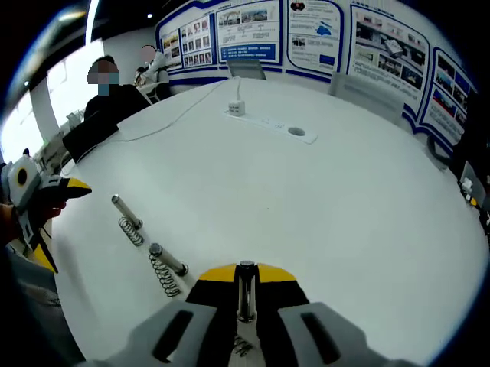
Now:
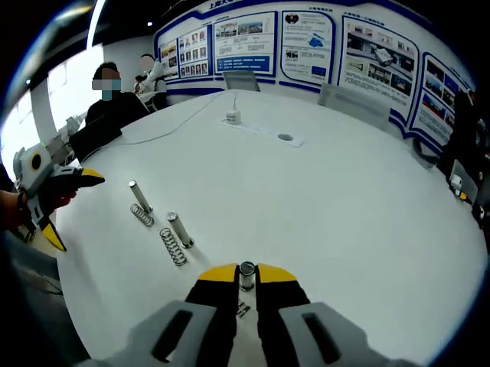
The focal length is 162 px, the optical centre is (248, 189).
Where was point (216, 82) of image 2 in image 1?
[220, 71]
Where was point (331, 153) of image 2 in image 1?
[347, 151]
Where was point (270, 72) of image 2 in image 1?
[276, 60]
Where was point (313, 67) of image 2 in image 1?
[321, 56]
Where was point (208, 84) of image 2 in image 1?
[212, 73]
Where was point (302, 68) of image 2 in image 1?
[310, 56]
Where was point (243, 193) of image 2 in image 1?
[246, 203]
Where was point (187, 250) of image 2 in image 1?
[180, 275]
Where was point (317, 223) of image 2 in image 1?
[332, 242]
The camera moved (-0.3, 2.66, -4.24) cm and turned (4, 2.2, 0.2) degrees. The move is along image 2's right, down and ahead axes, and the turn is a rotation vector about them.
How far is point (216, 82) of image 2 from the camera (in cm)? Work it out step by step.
Match in image 1: (220, 71)
Lens distortion: too large to triangulate
Depth by eye ~ 237.5 cm
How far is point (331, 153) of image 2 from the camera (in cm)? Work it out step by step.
Match in image 1: (347, 151)
Lens distortion: too large to triangulate
Depth by eye ~ 34.9 cm
